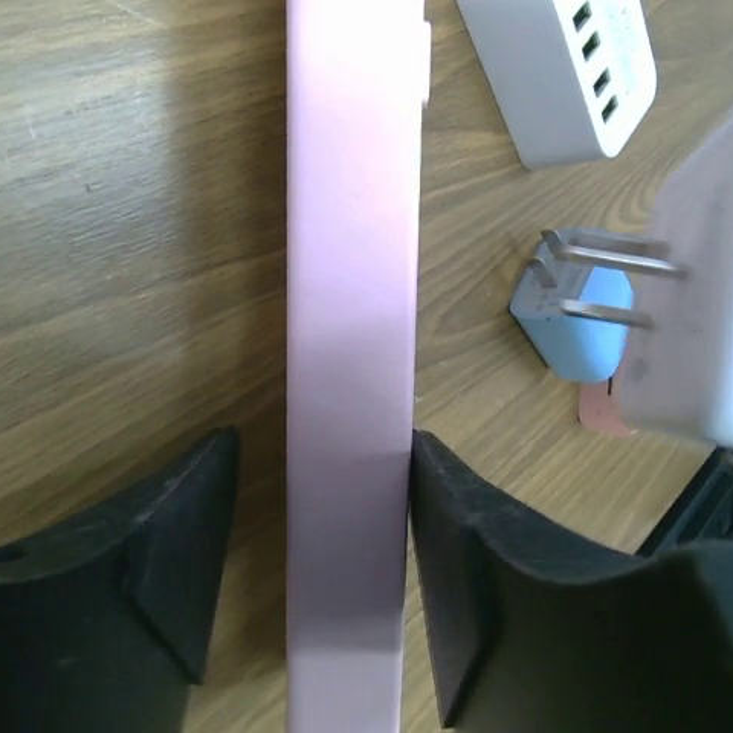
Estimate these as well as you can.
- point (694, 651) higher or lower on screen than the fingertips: Lower.
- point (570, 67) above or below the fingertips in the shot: Above.
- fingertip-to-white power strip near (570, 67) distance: 13.7 cm.
